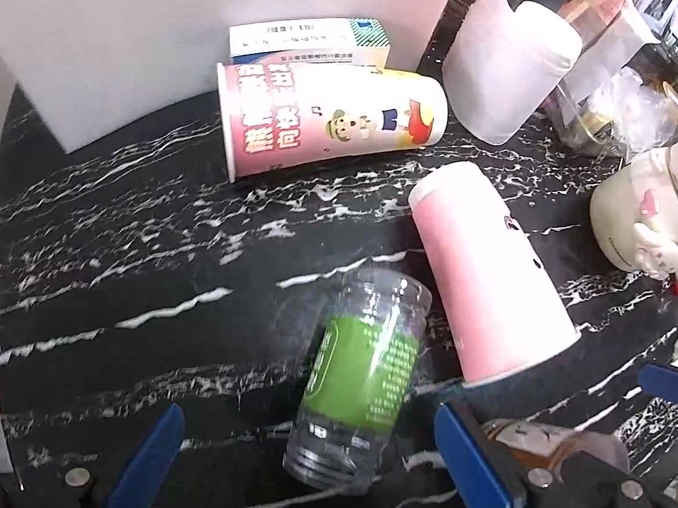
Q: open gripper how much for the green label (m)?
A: 0.054 metres
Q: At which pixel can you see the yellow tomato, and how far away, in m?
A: No yellow tomato in view
